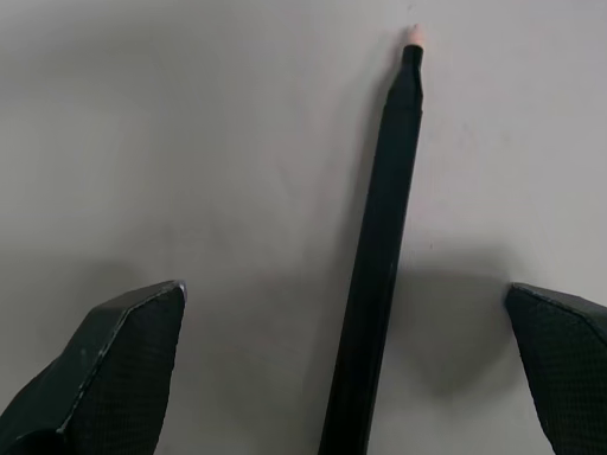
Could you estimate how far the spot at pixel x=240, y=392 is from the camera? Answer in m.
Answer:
0.106 m
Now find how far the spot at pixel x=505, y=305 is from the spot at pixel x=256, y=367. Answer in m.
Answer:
0.058 m
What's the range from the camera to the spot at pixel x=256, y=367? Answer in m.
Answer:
0.106 m
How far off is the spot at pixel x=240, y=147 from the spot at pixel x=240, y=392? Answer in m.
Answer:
0.060 m
